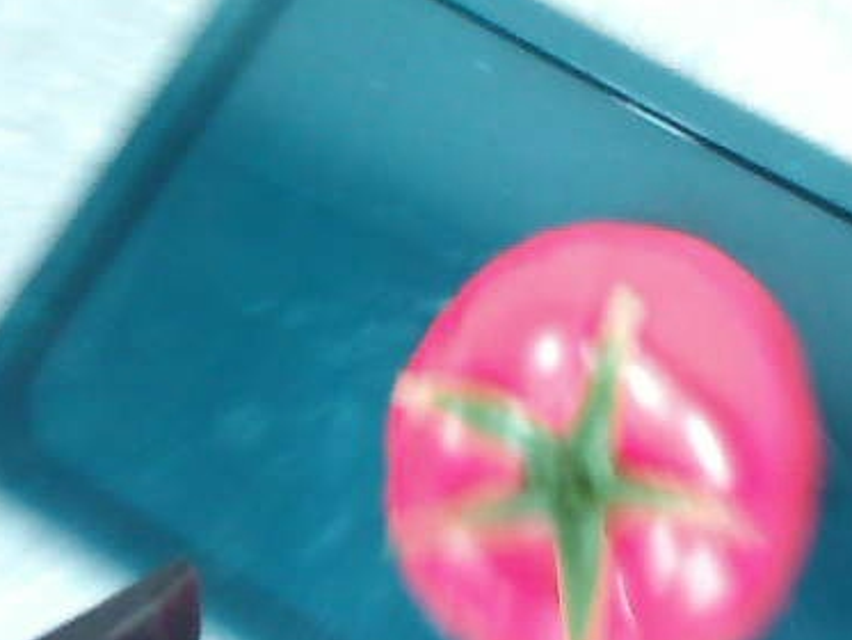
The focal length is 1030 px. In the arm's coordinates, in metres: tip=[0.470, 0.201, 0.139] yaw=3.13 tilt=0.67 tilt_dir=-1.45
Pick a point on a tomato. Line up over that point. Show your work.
Tomato: at (597, 458)
Spot straight below the gripper: (578, 605)
Offset right in the image ≈ 0.003 m
Offset up in the image ≈ 0.021 m
Image right, in the arm's axes = (cos(yaw), sin(yaw)) = (cos(3.13), sin(3.13)) = (-1.000, 0.012)
Image up, in the arm's axes = (-sin(yaw), cos(yaw)) = (-0.012, -1.000)
Move = offset right × image right + offset up × image up = 0.003 × (-1.000, 0.012) + 0.021 × (-0.012, -1.000) = (-0.003, -0.021) m
New position = tip + move = (0.470, 0.201) + (-0.003, -0.021) = (0.467, 0.180) m
Distance to move = √((-0.003)² + (-0.021)²) = 0.021 m
Lined up before the move (within 0.02 m)? 0.021 ≥ 0.02, so no
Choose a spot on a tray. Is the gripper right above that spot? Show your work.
Tray: at (215, 254)
Spot straight below the gripper: (578, 605)
Offset right in the image ≈ -0.087 m
Offset up in the image ≈ 0.079 m
Image right, in the arm's axes = (cos(yaw), sin(yaw)) = (cos(3.13), sin(3.13)) = (-1.000, 0.012)
Image up, in the arm's axes = (-sin(yaw), cos(yaw)) = (-0.012, -1.000)
Move = offset right × image right + offset up × image up = -0.087 × (-1.000, 0.012) + 0.079 × (-0.012, -1.000) = (0.086, -0.080) m
New position = tip + move = (0.470, 0.201) + (0.086, -0.080) = (0.556, 0.121) m
Distance to move = √(0.086² + (-0.080)²) = 0.117 m
Lined up (within 0.02 m)? 0.117 ≥ 0.02, so no
